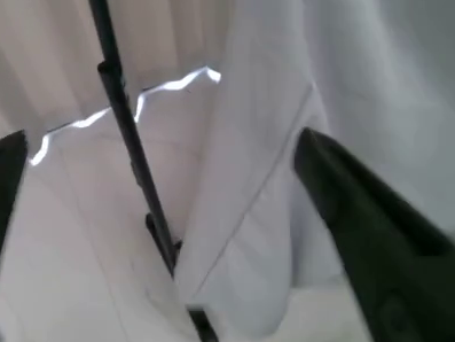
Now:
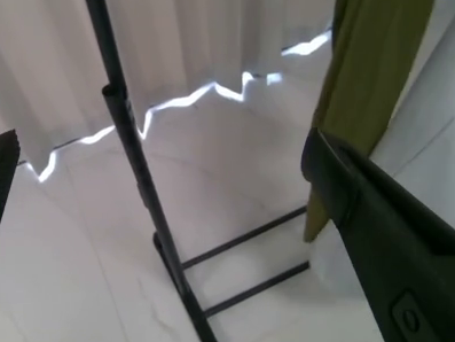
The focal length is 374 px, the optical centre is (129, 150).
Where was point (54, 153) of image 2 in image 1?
[47, 136]
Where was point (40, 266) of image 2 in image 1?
[34, 248]
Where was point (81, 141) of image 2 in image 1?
[74, 125]
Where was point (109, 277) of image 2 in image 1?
[102, 257]
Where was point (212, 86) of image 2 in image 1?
[204, 70]
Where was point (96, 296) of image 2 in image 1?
[90, 276]
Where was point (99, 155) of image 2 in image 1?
[91, 139]
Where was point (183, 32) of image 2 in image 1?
[176, 16]
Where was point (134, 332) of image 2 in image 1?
[127, 310]
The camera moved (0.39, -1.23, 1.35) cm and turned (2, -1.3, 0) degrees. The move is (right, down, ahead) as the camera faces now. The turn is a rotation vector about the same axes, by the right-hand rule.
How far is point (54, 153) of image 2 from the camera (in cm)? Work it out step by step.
In image 1: (47, 136)
Lens distortion: small
Corrected for the turn = (47, 136) rotated by (-2, 1.3, 0) degrees = (56, 149)
Parallax in y = 149 - 153 = -4 px, too small to triangulate
Depth ≈ 152.3 cm
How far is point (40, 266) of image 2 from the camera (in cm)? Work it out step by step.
In image 1: (34, 248)
Lens distortion: small
Corrected for the turn = (34, 248) rotated by (-2, 1.3, 0) degrees = (42, 262)
Parallax in y = 262 - 266 = -4 px, too small to triangulate
Depth ≈ 121.3 cm
